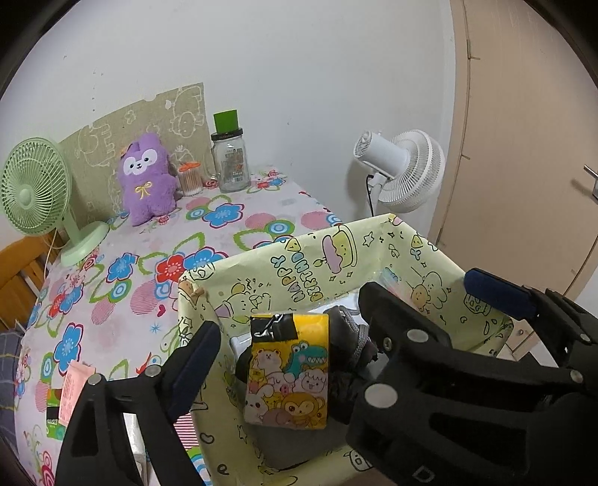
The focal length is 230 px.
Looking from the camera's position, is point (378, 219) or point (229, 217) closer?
point (378, 219)

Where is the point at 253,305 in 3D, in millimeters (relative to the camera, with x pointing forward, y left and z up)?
(189, 40, -37)

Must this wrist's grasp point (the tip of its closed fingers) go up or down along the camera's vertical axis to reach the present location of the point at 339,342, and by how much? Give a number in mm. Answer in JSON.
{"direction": "down", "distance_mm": 24}

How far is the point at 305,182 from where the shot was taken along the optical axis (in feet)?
2.386

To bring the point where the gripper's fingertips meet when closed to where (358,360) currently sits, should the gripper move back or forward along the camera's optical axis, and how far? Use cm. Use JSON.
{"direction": "forward", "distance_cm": 2.8}

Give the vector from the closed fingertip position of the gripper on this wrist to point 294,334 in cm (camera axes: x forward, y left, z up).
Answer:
(0.8, 0.4, -1.1)

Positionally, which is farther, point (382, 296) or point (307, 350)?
point (307, 350)

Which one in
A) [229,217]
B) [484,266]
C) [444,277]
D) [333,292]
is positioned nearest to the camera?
[444,277]

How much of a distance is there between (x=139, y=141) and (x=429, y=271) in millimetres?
640

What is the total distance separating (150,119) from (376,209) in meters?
0.725

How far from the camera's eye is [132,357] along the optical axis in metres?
0.195

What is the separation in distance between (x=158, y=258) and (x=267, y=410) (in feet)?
1.033

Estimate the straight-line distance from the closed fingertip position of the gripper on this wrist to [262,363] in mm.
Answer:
37

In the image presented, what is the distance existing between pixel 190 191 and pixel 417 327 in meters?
0.571

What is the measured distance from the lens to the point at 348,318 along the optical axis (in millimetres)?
168

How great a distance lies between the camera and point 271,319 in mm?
144

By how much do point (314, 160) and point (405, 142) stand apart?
0.306 metres

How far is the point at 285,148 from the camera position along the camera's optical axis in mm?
627

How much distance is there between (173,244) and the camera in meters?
0.355

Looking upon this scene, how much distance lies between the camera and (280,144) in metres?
0.610

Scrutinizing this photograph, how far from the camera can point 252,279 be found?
17.4cm

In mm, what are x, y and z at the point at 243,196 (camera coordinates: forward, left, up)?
(473, 125, 140)

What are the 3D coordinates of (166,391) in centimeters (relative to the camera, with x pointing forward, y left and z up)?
(6.2, 4.8, -4.6)

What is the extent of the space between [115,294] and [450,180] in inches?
51.66

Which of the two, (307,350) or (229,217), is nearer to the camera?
(307,350)

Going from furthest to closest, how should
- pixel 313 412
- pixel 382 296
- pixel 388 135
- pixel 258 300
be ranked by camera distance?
1. pixel 388 135
2. pixel 258 300
3. pixel 313 412
4. pixel 382 296

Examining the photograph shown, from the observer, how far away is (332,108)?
1.972 feet
